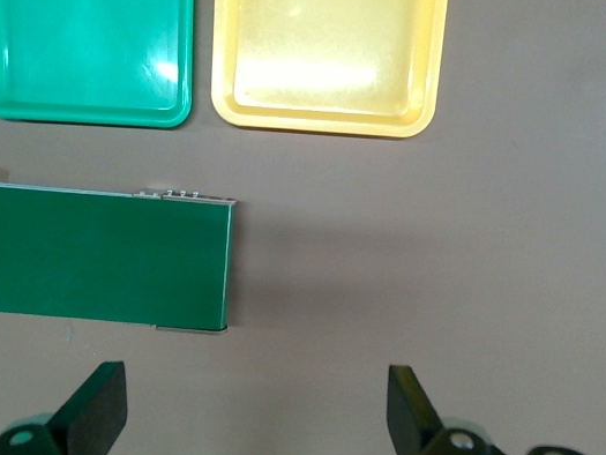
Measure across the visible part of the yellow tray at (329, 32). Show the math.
Real size ≈ 26.5 cm
Edges: (215, 28), (442, 36)
Size in pixels = √((442 - 215)² + (36 - 28)²) = 227 px
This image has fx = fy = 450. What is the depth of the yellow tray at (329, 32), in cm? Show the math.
Depth = focal length · real size / size in pixels = 450 · 26.5 / 227 = 52.5 cm
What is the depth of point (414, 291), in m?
0.591
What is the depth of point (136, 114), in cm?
53.7
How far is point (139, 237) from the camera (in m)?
0.504
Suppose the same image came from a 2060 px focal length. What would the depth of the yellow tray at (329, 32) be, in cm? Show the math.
Depth = focal length · real size / size in pixels = 2060 · 26.5 / 227 = 240.5 cm
